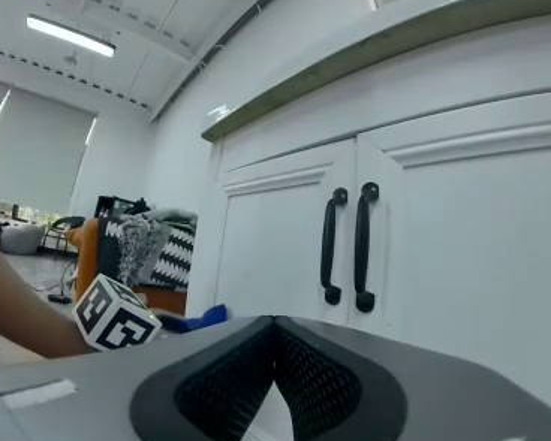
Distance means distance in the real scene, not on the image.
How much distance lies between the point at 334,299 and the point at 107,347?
0.25 m

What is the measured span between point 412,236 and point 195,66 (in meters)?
3.17

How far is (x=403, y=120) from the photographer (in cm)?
20.1

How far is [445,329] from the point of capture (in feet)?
0.50

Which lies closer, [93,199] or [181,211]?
[181,211]

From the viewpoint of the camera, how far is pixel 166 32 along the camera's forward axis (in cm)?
201.4

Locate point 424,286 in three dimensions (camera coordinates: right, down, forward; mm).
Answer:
(127, 59, 172)

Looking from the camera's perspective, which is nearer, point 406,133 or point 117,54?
point 406,133

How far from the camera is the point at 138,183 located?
351.1 centimetres

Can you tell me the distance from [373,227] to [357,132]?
4.47 inches

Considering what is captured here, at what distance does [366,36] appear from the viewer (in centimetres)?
19.6

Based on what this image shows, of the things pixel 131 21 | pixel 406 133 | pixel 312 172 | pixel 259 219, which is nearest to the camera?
pixel 406 133

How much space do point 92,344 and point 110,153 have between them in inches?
165.48

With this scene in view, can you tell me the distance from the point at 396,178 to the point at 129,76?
4.14 metres

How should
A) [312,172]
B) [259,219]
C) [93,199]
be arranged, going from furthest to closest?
1. [93,199]
2. [259,219]
3. [312,172]

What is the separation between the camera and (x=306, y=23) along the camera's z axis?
113.2 centimetres

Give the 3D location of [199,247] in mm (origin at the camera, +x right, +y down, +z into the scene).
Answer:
(-151, 55, 441)

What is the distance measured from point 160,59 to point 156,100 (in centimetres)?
109.1

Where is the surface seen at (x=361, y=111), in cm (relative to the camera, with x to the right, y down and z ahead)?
(10.1, -12.7, 23.6)

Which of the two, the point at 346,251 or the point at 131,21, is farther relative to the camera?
the point at 131,21

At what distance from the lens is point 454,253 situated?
159mm

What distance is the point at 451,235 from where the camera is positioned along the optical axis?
0.532 ft

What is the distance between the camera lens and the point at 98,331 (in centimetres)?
19.6
